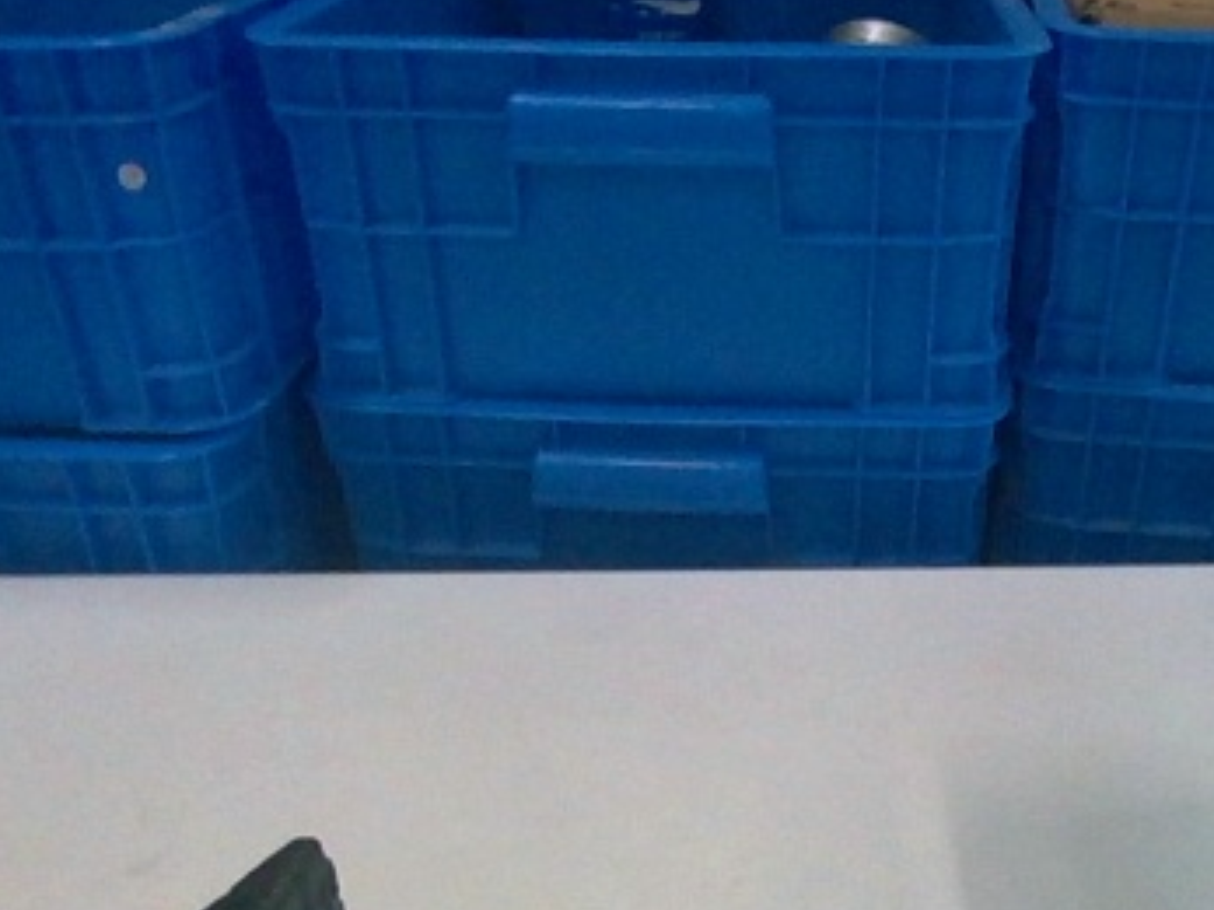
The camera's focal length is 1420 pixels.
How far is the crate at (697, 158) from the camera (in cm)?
57.2
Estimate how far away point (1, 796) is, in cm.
48.1
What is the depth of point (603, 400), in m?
0.625
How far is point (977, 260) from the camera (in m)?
0.592
